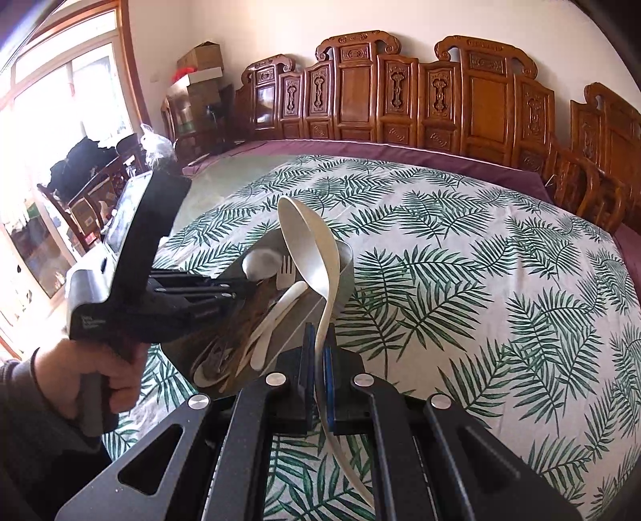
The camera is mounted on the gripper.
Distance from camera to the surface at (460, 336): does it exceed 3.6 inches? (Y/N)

Y.

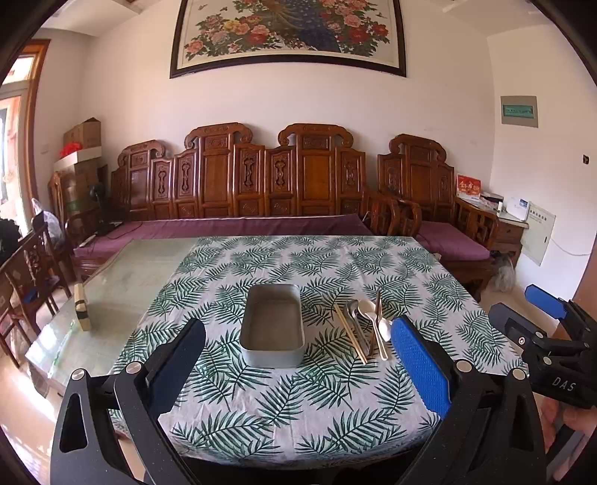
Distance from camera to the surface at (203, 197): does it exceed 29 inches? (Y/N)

Y.

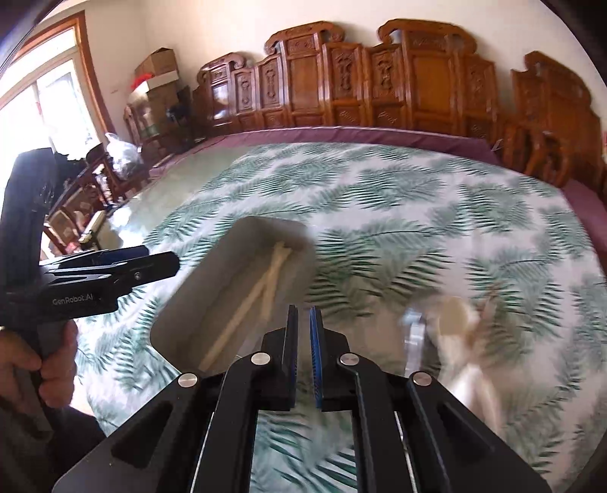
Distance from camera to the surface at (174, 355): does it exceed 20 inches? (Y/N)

N.

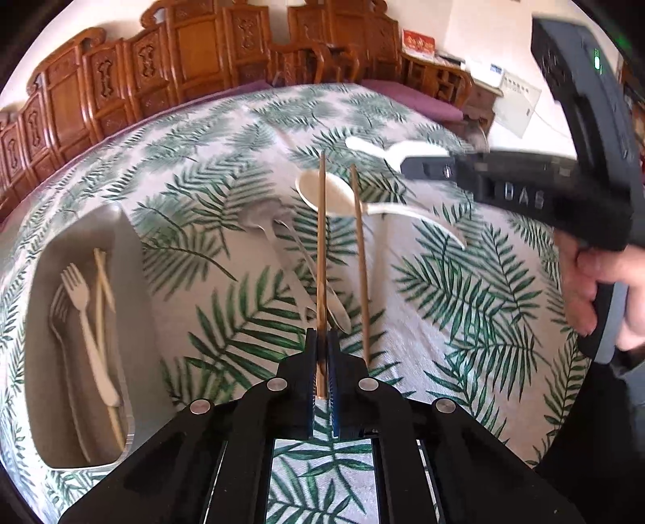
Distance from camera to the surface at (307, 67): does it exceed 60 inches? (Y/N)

N.

